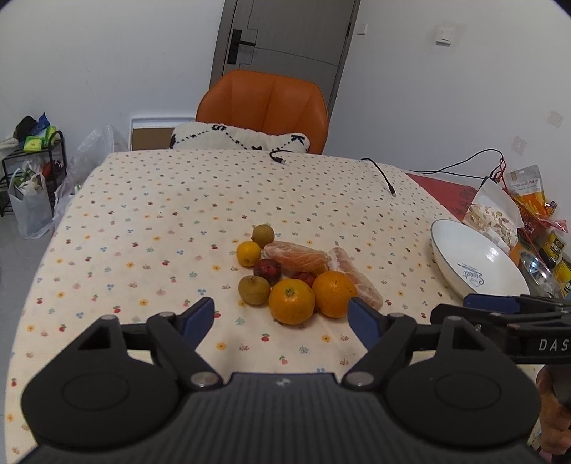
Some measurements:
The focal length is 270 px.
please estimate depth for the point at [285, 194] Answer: 413 millimeters
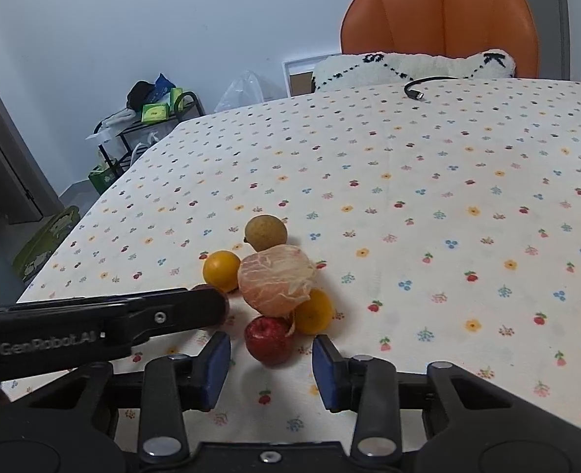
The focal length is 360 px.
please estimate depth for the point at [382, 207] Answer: 247 millimeters
